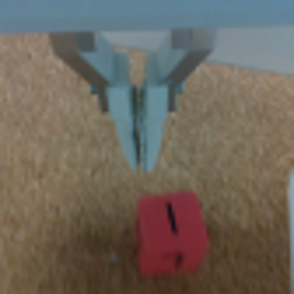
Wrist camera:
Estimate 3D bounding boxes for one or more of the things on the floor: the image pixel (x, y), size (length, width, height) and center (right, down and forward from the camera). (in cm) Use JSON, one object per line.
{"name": "red cube", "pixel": [173, 236], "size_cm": [3.7, 3.3, 3.7], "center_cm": [1.2, 5.2, 21.5]}

